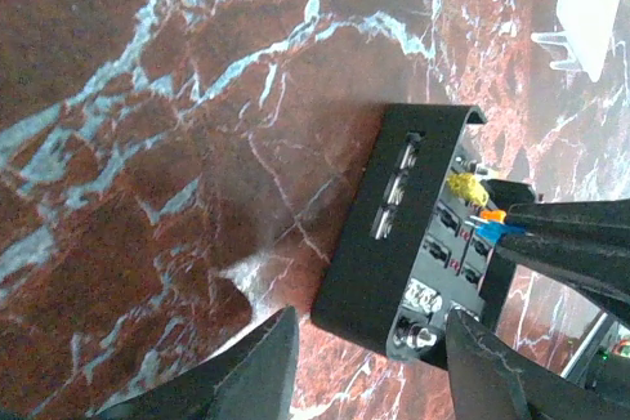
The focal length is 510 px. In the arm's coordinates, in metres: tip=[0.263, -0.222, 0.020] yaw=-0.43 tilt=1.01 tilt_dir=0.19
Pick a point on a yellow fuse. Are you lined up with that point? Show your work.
Yellow fuse: at (465, 184)
Where the gripper would land if it went straight down: (295, 293)
Gap right in the picture ≈ 0.053 m
Gap up in the picture ≈ 0.030 m
Picture right, in the arm's axes = (cos(yaw), sin(yaw)) = (cos(-0.43), sin(-0.43)) = (0.909, -0.417)
Picture up, in the arm's axes = (-sin(yaw), cos(yaw)) = (0.417, 0.909)
Move = gap right · picture right + gap up · picture up = 0.053 · (0.909, -0.417) + 0.030 · (0.417, 0.909) = (0.061, 0.005) m
Target = tip + move = (0.263, -0.222) + (0.061, 0.005) = (0.324, -0.217) m
Distance to move = √(0.061² + 0.005²) = 0.061 m
Lined up (within 0.02 m)? 0.061 ≥ 0.02, so no
